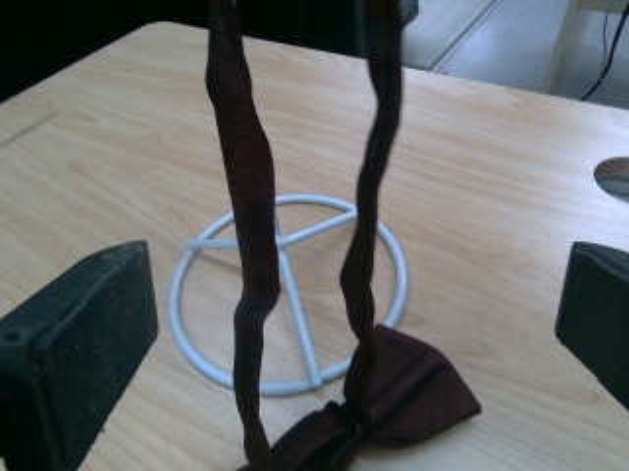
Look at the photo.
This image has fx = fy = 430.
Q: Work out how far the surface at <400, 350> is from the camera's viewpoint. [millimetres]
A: Its depth is about 195 millimetres.
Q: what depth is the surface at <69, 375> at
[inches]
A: About 2.5 inches.
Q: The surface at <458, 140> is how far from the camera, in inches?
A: The surface at <458, 140> sits about 12.6 inches away.
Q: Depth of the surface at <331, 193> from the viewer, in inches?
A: It's roughly 11.6 inches from the lens.
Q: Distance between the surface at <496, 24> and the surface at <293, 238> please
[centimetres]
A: Just about 208.5 centimetres.
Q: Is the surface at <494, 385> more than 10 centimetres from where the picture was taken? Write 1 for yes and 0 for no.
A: 1
